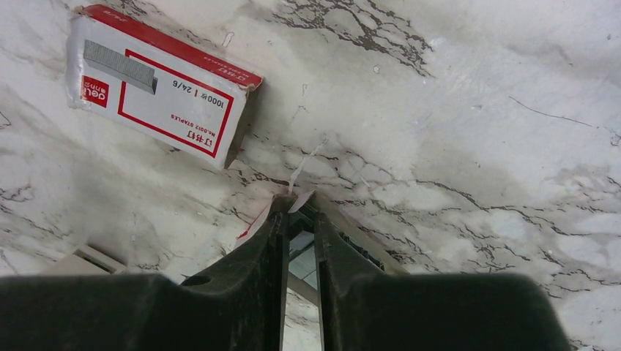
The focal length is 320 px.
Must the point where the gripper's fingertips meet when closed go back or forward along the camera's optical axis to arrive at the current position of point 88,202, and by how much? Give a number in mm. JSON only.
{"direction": "forward", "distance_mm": 21}

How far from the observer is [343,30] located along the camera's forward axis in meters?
0.118

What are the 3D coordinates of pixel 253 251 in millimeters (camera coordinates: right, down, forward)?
(-17, 22, 93)

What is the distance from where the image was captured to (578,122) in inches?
4.87

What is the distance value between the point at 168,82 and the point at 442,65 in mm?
103

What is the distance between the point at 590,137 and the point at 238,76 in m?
0.141

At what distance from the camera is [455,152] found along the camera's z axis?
13.5 cm

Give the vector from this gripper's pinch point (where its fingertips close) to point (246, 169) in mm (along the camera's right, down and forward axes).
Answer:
(-26, -23, 0)

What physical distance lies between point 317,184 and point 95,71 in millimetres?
100

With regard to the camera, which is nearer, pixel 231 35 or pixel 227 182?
pixel 231 35

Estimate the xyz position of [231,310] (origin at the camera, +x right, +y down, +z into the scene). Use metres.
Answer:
(-0.012, 0.021, 0.049)

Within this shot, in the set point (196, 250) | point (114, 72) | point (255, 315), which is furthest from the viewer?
point (196, 250)

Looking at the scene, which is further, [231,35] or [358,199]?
[358,199]

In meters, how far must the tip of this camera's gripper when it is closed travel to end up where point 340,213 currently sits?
0.020

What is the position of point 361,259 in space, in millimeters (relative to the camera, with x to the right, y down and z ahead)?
(14, 23, 88)

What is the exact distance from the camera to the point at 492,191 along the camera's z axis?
141 mm

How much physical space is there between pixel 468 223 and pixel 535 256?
40 mm

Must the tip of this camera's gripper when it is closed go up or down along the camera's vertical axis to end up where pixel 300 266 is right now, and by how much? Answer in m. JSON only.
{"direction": "down", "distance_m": 0.028}

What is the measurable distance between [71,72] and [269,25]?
76mm

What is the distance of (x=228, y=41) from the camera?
0.124 meters

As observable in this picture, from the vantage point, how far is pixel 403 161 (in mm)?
139

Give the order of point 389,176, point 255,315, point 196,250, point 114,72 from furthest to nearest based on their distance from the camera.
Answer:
point 196,250
point 389,176
point 114,72
point 255,315

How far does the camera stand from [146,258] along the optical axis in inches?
7.28

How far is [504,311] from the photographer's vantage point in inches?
1.22

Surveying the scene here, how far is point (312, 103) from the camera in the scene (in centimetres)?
13.2

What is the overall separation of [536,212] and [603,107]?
50 mm

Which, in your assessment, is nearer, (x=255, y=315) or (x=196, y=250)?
(x=255, y=315)
